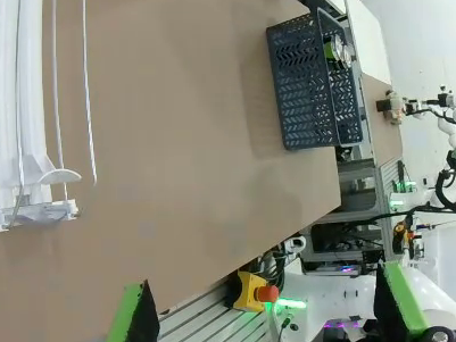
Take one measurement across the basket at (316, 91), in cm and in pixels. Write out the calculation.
Physical size ~ 28.2 cm
Edges: (304, 15), (324, 145)
Size in the image = sqrt((324 - 304)**2 + (145 - 15)**2) = 132 px
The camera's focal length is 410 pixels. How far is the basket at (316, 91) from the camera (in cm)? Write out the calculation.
Depth = focal length * physical size / size in the image = 410 * 28.2 / 132 = 87.6 cm
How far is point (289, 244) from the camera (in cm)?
111.4
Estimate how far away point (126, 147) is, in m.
0.479
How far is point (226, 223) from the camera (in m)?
0.649
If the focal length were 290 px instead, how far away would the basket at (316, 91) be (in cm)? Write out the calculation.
Depth = focal length * physical size / size in the image = 290 * 28.2 / 132 = 62.0 cm
